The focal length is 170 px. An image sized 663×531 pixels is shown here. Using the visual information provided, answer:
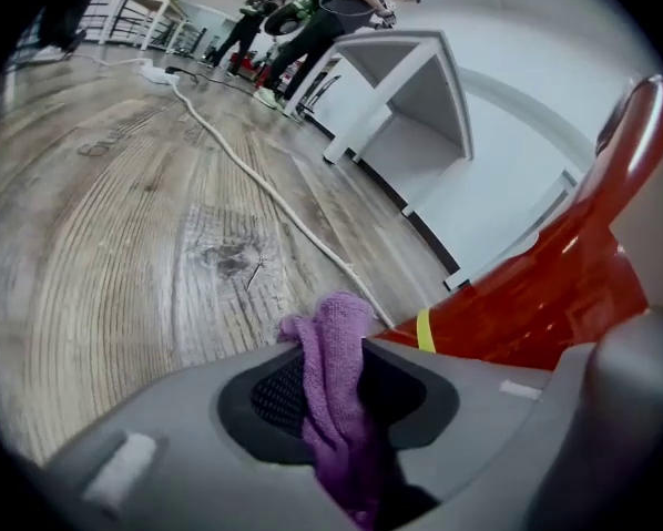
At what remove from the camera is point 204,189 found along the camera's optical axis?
0.513 feet

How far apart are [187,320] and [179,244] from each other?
64mm

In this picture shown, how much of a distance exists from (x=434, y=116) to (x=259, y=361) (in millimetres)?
1108

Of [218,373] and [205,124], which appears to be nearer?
[218,373]

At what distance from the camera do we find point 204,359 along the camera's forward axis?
0.082 meters

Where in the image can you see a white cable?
(254, 175)

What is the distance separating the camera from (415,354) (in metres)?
0.079

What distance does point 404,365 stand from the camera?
7.0cm

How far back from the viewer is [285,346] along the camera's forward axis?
0.307 ft

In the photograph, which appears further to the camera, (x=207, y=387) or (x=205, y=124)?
(x=205, y=124)

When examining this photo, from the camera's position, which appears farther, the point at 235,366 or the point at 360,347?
the point at 360,347

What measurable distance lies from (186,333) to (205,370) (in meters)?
0.040

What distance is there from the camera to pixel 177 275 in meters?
0.097

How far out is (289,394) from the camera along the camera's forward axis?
0.078 metres

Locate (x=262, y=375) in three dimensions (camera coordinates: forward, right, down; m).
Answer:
(0.064, -0.031, 0.049)

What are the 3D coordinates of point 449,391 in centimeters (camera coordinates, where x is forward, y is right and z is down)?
(4.8, 4.5, 4.9)

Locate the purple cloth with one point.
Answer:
[336, 322]

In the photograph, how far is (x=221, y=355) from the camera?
0.292 feet

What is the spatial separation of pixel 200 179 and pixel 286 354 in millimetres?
216
